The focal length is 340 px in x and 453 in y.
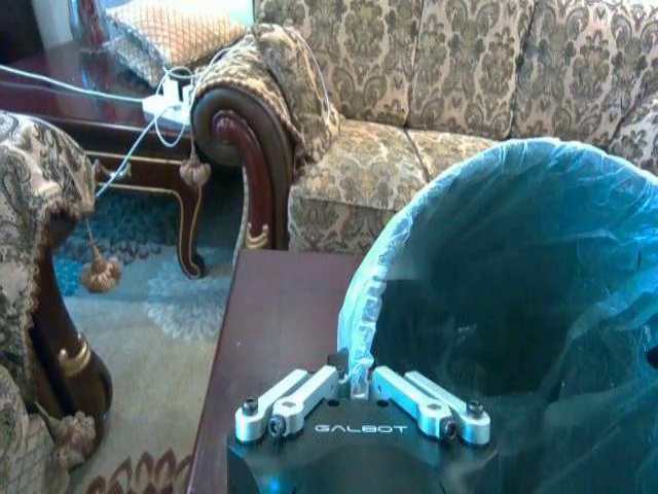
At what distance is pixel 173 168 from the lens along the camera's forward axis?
1.19 metres

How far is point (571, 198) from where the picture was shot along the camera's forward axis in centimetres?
25.0

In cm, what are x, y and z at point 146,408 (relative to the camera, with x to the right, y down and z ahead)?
(-59.1, 38.1, 104.4)

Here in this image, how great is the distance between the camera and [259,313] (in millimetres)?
633

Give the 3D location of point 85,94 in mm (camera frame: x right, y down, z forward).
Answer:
(-939, -434, 1254)

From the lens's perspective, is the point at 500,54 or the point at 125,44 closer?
the point at 125,44

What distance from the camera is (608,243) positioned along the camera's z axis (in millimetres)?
248

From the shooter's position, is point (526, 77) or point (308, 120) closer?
point (308, 120)

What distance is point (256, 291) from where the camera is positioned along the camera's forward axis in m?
0.67

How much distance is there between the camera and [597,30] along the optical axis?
153.9 cm

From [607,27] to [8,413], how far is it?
2300mm

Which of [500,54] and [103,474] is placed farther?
[500,54]

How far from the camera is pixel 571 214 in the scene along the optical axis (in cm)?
25.6

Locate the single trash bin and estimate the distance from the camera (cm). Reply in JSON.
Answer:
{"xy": [514, 309], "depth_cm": 30.7}

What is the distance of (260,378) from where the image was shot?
538 millimetres

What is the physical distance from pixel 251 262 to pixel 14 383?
460mm

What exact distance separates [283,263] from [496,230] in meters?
0.53

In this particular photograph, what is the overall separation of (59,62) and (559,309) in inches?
74.78
